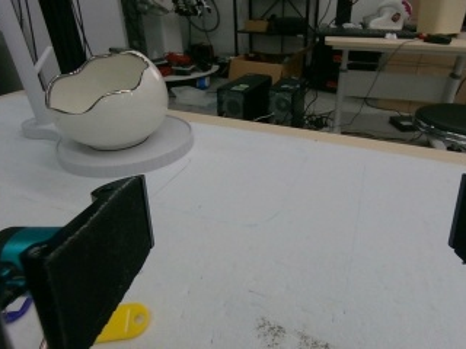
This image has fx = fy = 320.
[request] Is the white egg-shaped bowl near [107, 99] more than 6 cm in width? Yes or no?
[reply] yes
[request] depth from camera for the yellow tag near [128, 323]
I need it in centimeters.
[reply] The depth is 19.6 cm.
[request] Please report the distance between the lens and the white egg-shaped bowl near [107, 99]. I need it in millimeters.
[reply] 324 mm.
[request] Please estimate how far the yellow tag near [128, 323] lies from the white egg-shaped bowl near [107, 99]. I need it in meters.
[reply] Just about 0.226 m.
